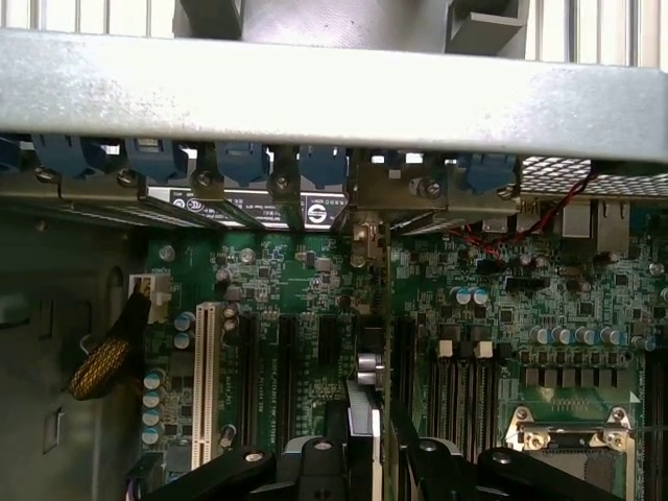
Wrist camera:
Operator: Who's closer to the camera, the green motherboard at (303, 281) or the spot at (76, 108)?
Robot: the spot at (76, 108)
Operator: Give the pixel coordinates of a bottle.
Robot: bottle not visible
Operator: Please report the distance between the lens and the spot at (260, 27). A rough figure will do. Don't use digits.
Robot: twenty-four centimetres
